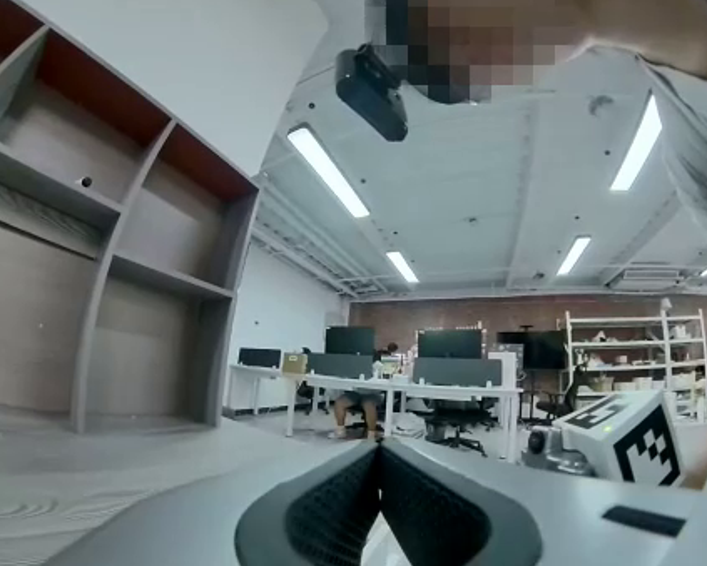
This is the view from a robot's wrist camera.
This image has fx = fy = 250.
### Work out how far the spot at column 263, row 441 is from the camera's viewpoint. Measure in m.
0.391

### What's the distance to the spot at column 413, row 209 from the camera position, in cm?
327.7

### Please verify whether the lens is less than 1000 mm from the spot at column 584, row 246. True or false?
false

